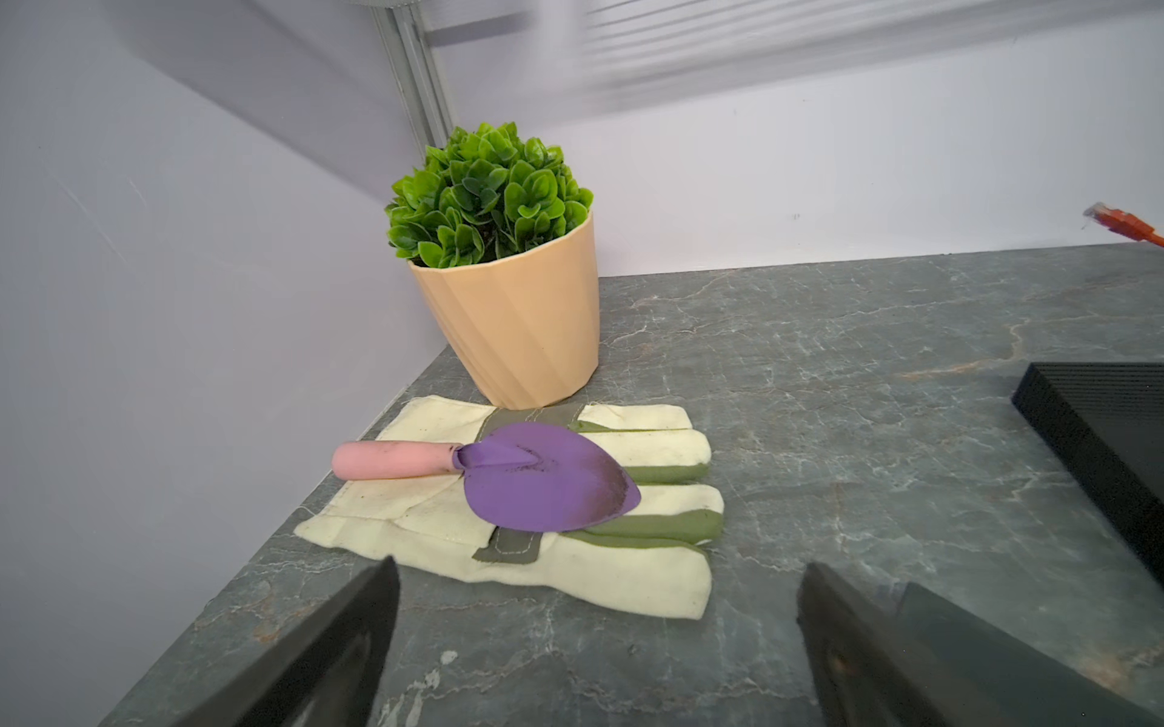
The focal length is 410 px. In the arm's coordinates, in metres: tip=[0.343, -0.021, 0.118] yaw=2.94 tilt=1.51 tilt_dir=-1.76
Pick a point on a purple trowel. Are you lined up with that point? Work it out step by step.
Purple trowel: at (541, 479)
Where the gripper would land if lowered straight down: below the image
Error right in the image ≈ -0.039 m
Error up in the image ≈ 0.114 m
Image right, in the arm's axes = (cos(yaw), sin(yaw)) = (cos(2.94), sin(2.94)) = (-0.980, 0.200)
Image up, in the arm's axes = (-sin(yaw), cos(yaw)) = (-0.200, -0.980)
Move = error right × image right + error up × image up = -0.039 × (-0.980, 0.200) + 0.114 × (-0.200, -0.980) = (0.015, -0.120) m
Goal = tip + move = (0.343, -0.021) + (0.015, -0.120) = (0.358, -0.141) m
Distance to move = √(0.015² + (-0.120)²) = 0.121 m
Lined up (within 0.02 m)? 0.121 ≥ 0.02, so no
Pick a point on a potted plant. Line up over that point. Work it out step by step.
Potted plant: at (504, 277)
Where the gripper would land if lowered straight down: below the image
Error right in the image ≈ -0.048 m
Error up in the image ≈ 0.183 m
Image right, in the arm's axes = (cos(yaw), sin(yaw)) = (cos(2.94), sin(2.94)) = (-0.980, 0.200)
Image up, in the arm's axes = (-sin(yaw), cos(yaw)) = (-0.200, -0.980)
Move = error right × image right + error up × image up = -0.048 × (-0.980, 0.200) + 0.183 × (-0.200, -0.980) = (0.010, -0.189) m
Goal = tip + move = (0.343, -0.021) + (0.010, -0.189) = (0.353, -0.210) m
Distance to move = √(0.010² + (-0.189)²) = 0.189 m
Lined up before moving (within 0.02 m)? 0.189 ≥ 0.02, so no
